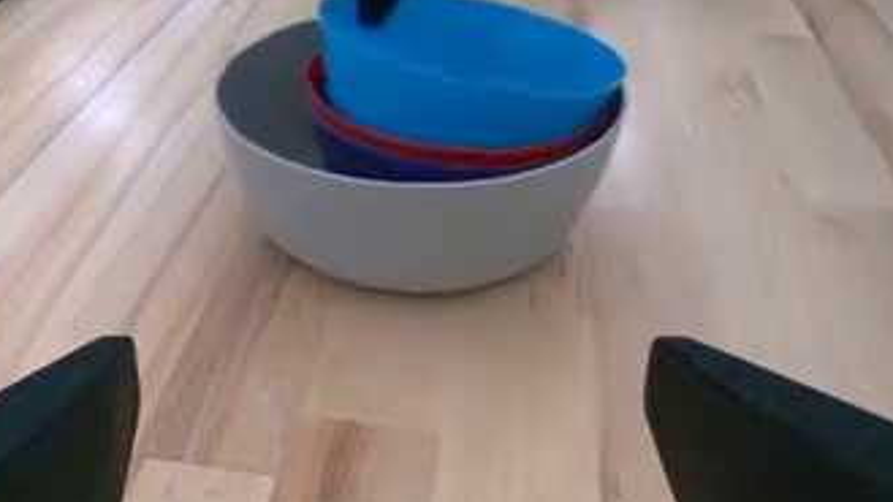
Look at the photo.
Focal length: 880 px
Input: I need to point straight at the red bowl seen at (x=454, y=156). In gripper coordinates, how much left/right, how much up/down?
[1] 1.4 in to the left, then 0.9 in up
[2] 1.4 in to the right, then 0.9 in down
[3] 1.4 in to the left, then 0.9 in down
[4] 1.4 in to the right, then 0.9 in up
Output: [2]
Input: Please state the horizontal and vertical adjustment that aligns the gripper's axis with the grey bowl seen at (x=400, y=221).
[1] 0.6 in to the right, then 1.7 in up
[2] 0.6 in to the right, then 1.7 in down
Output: [2]
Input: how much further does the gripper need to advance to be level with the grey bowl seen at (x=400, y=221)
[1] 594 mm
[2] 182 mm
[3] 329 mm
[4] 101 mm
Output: [2]
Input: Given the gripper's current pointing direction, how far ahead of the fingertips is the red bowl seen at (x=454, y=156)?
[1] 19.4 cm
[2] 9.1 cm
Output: [1]
